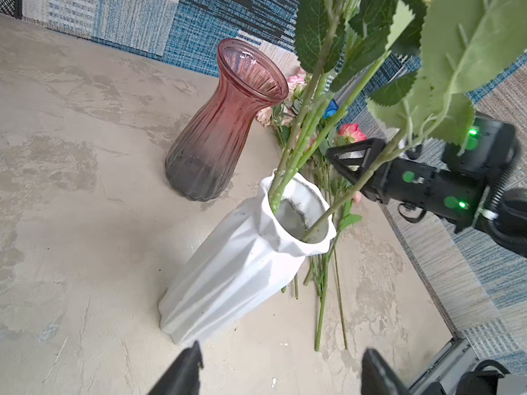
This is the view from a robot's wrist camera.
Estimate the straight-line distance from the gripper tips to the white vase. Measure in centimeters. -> 13.4 centimeters
